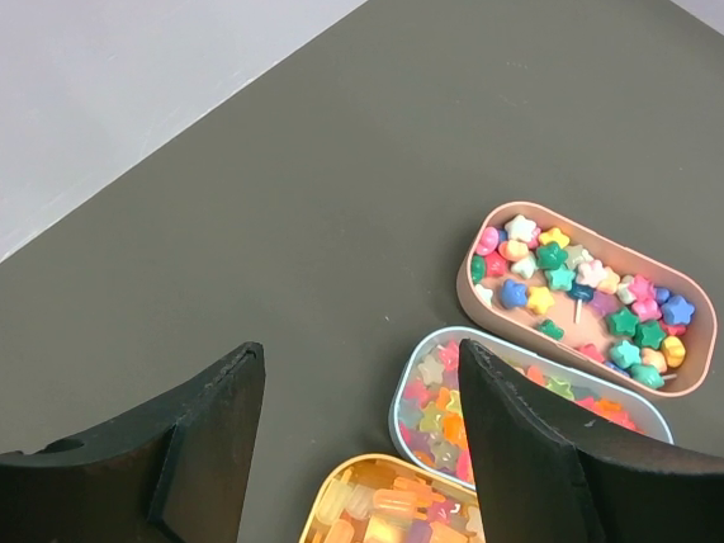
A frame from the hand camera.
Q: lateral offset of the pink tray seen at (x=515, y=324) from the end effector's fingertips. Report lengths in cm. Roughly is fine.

right by 11 cm

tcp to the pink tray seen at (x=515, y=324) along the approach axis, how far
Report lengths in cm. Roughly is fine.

13 cm

